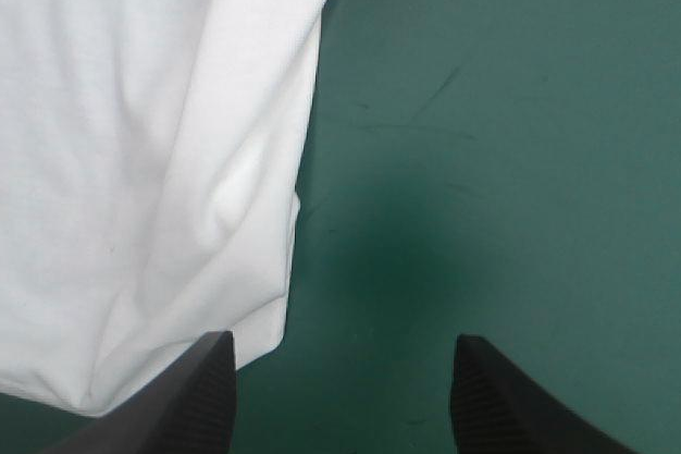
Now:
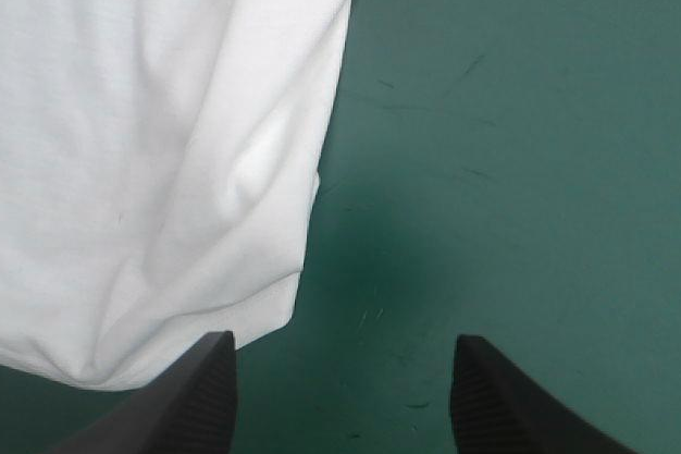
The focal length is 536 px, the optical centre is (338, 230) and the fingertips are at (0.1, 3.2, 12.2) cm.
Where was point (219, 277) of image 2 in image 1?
[205, 305]
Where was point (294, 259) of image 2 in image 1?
[277, 284]
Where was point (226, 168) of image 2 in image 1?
[203, 200]
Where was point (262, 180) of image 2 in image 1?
[239, 209]
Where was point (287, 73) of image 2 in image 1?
[258, 103]
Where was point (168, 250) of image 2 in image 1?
[154, 282]
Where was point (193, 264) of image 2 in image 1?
[178, 293]
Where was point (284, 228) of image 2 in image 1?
[264, 254]
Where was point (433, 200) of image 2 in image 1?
[418, 217]
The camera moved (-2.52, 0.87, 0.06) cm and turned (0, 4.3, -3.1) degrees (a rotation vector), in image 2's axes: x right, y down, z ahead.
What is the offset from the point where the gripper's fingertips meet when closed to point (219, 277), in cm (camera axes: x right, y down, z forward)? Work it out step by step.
Match in image 1: (205, 305)
Lens distortion: small
Corrected for the turn = (205, 305) rotated by (0, -4.3, 3.1) degrees = (157, 298)
Disparity in x = 157 - 219 = -62 px
Pixels from centre = 157 - 338 = -181 px
Depth = (focal length · move right - pixels from centre · move ahead) / disparity = (536 · (-2.52) - (-181) · 0.06) / (-62) = (-1350.72 - (-10.86)) / (-62) = -1339.86 / (-62) = 21.6 cm
Right of the camera = (x - centre x) · depth / focal length = (219 - 338) · 21.6 / 536 = -4.8 cm
Down from the camera = (y - centre y) · depth / focal length = (277 - 230) · 21.6 / 536 = 1.9 cm
From the fingertips = (right, down, depth) - fingertips = (-4.8, 1.9, 21.6) - (0.1, 3.2, 12.2) = (-4.9, -1.3, 9.4) cm
Between the fingers? no
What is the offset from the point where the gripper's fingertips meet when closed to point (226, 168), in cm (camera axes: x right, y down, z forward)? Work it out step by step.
Match in image 1: (203, 200)
Lens distortion: small
Corrected for the turn = (203, 200) rotated by (0, -4.3, 3.1) degrees = (161, 191)
Disparity in x = 161 - 226 = -65 px
Pixels from centre = 161 - 338 = -177 px
Depth = (focal length · move right - pixels from centre · move ahead) / disparity = (536 · (-2.52) - (-177) · 0.06) / (-65) = (-1350.72 - (-10.62)) / (-65) = -1340.1 / (-65) = 20.6 cm
Right of the camera = (x - centre x) · depth / focal length = (226 - 338) · 20.6 / 536 = -4.3 cm
Down from the camera = (y - centre y) · depth / focal length = (168 - 230) · 20.6 / 536 = -2.4 cm
From the fingertips = (right, down, depth) - fingertips = (-4.3, -2.4, 20.6) - (0.1, 3.2, 12.2) = (-4.4, -5.6, 8.4) cm
Between the fingers? no
